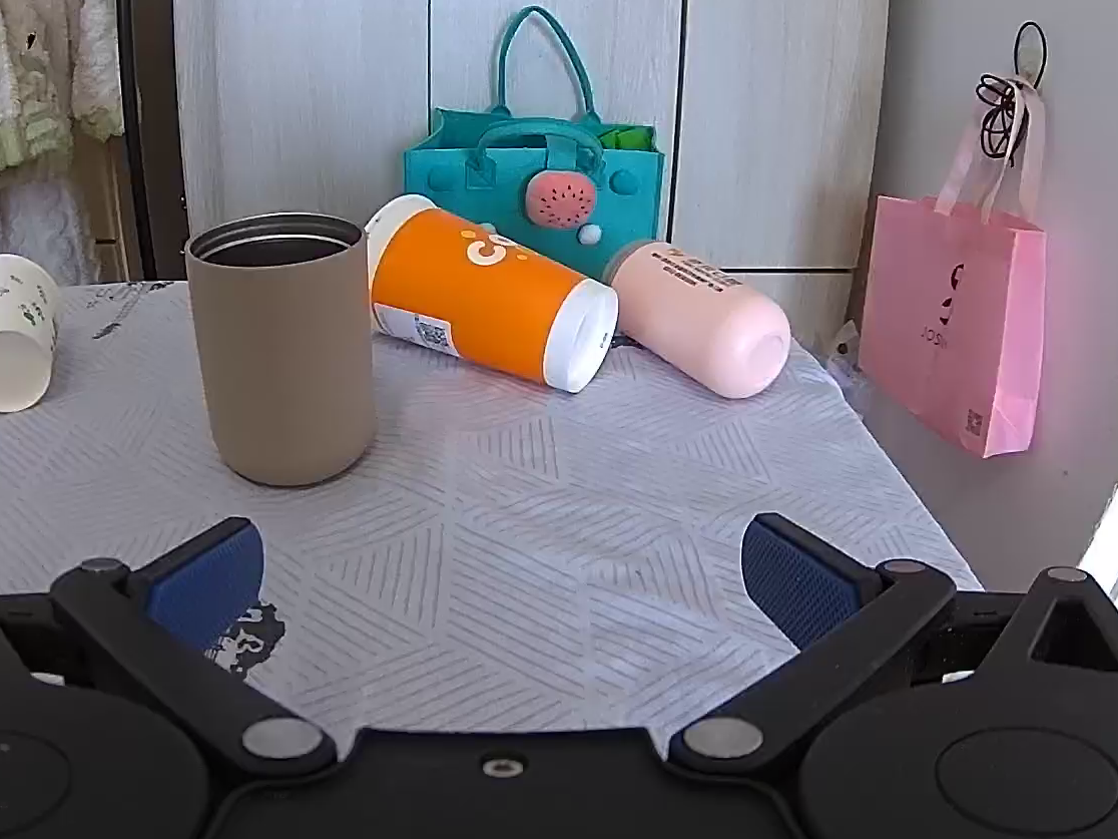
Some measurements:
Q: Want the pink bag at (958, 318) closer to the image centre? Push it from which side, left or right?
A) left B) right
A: B
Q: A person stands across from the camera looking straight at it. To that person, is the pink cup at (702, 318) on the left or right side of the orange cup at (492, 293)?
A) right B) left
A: B
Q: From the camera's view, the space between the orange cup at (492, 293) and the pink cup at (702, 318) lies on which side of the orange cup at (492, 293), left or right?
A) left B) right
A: B
